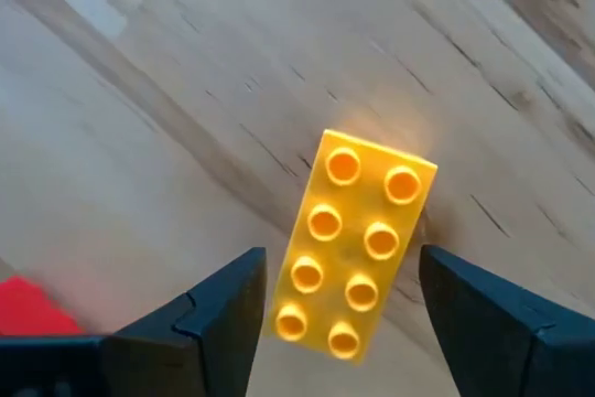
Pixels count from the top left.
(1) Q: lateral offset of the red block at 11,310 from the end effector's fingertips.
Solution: The lateral move that lines the hand up with the red block at 11,310 is 4.5 in left.
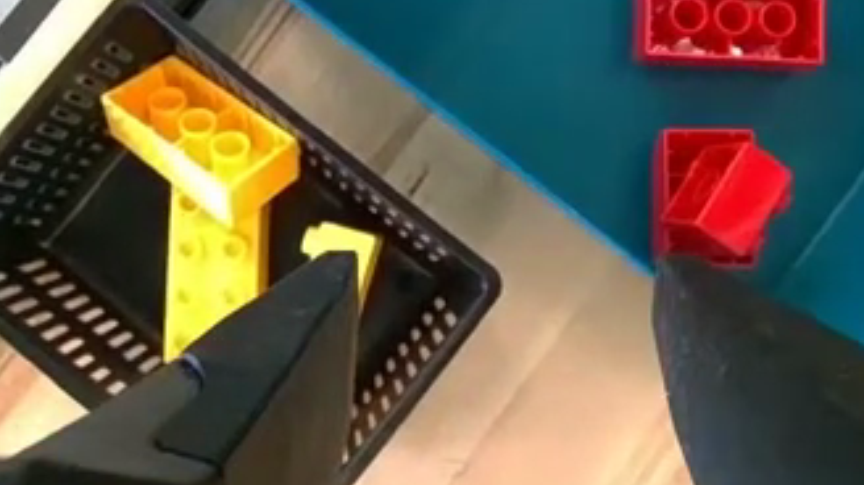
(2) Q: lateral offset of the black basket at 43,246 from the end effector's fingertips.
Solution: The lateral move that lines the hand up with the black basket at 43,246 is 6.2 in left.
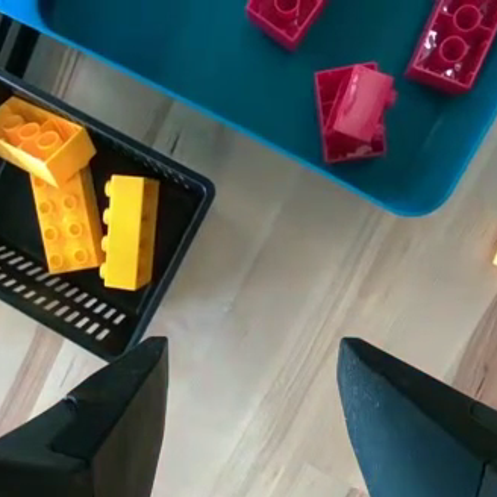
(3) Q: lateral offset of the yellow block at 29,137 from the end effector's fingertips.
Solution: The lateral move that lines the hand up with the yellow block at 29,137 is 4.6 in left.
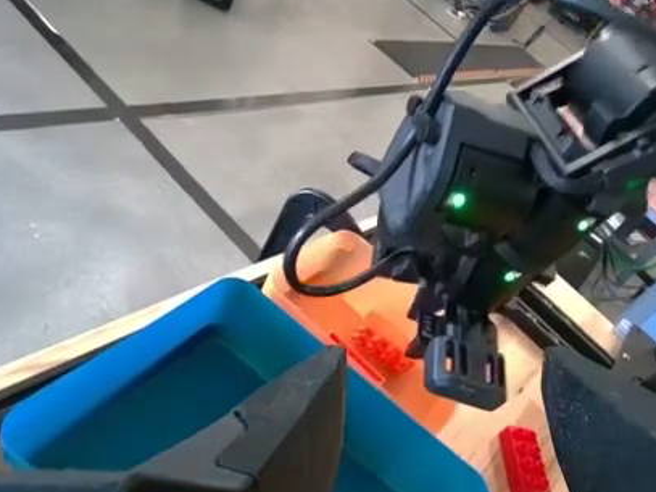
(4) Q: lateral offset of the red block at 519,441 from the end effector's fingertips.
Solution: The lateral move that lines the hand up with the red block at 519,441 is 3.8 in right.
